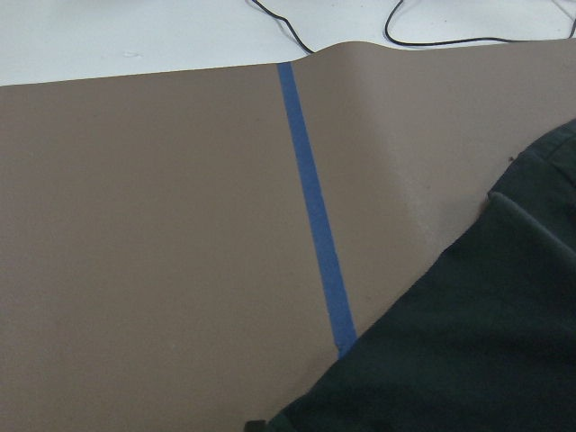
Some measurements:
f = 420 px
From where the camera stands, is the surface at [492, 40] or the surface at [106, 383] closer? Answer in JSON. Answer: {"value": "surface at [106, 383]"}
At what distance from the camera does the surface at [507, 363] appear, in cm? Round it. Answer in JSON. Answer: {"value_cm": 17}
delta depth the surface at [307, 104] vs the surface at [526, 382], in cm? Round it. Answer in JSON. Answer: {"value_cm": 11}
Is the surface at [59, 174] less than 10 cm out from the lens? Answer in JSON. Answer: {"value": false}
